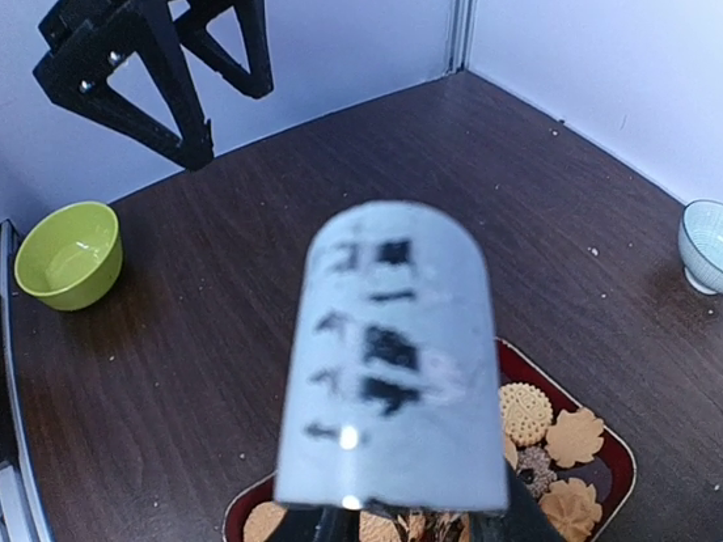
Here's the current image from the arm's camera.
Where would you grab the green bowl at 67,266, its left or right side, to pull it out toward the nearest side edge of the image? -> left
Drag the red tray at 612,473 horizontally toward the nearest side edge of the frame. Which of its sides is at the back, right or left? -> left
For a person standing where the camera is and facing the same way, which hand, left or right, is farther from the red tray at 612,473? -> left
If the image were mistakenly rotated a full 360 degrees, which side of centre would the green bowl at 67,266 land on, left or right? -> left
